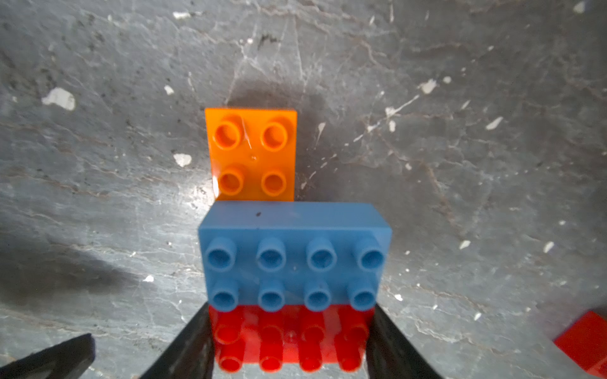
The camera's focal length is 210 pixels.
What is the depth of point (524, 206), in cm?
10.7
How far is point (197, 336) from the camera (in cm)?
7.4
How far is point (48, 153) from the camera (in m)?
0.09
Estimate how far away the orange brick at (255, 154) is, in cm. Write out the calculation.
True span ≈ 3.0 cm
Edges: (209, 154), (295, 155)
Apparent span = √((295 − 209)² + (155 − 154)²) = 86 px
Distance = focal length × true span / apparent span = 210 × 3.0 / 86 = 7.3 cm
